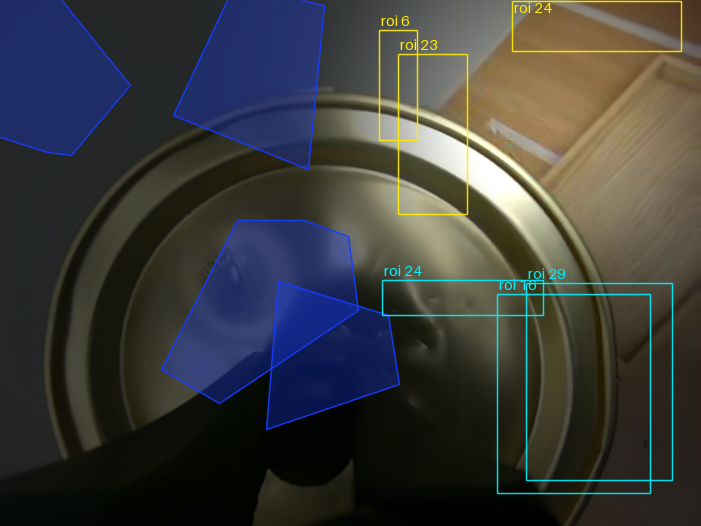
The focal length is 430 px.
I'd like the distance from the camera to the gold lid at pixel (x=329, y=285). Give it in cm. 12.8 cm
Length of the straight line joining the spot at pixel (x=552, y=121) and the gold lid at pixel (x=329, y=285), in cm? 40.1 cm
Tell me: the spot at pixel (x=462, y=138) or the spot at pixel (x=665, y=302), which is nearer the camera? the spot at pixel (x=462, y=138)
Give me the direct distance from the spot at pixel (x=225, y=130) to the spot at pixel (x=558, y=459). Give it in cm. 13.5 cm
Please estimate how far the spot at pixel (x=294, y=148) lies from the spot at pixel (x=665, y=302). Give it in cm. 35.9 cm
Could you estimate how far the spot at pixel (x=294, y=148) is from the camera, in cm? 11.9 cm
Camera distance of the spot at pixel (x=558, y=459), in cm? 12.4 cm
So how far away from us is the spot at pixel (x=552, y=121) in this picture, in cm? 43.5 cm
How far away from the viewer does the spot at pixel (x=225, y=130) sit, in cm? 11.7 cm
